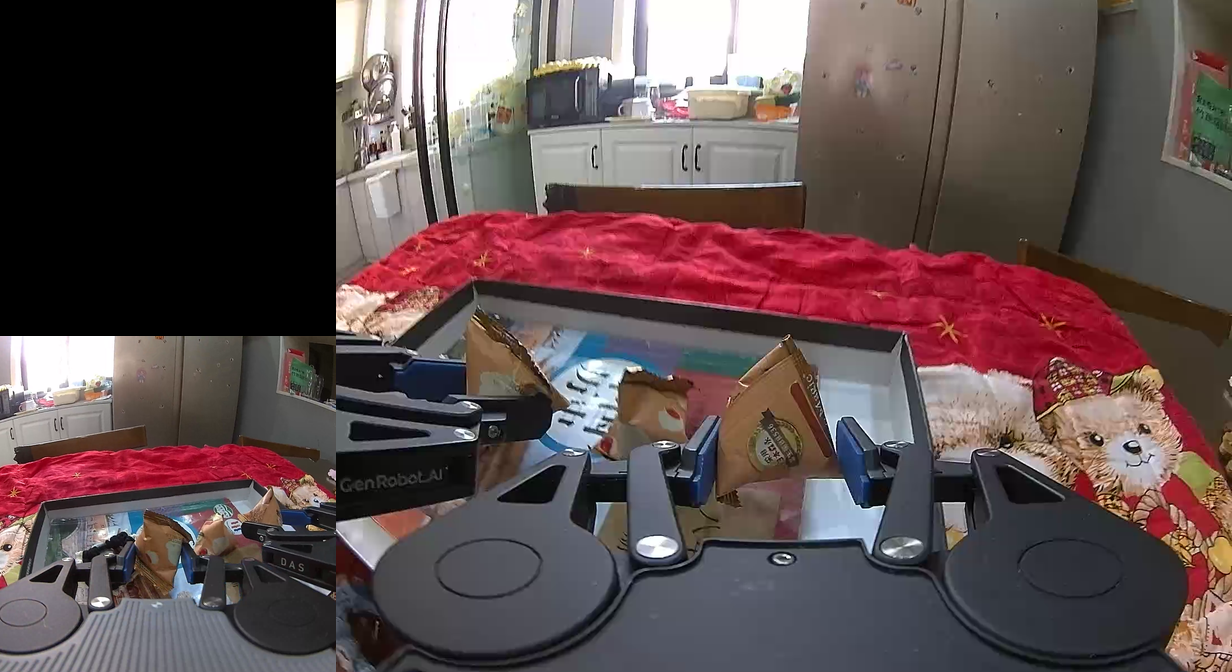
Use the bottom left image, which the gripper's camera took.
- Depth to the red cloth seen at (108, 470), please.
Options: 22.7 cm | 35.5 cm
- 35.5 cm
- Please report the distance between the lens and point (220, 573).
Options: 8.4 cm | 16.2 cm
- 8.4 cm
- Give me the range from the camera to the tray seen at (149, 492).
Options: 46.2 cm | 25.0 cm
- 25.0 cm
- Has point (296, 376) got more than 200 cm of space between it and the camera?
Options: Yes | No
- No
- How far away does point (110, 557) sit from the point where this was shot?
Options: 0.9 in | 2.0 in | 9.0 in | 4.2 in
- 4.2 in
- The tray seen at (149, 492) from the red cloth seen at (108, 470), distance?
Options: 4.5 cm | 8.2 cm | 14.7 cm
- 14.7 cm
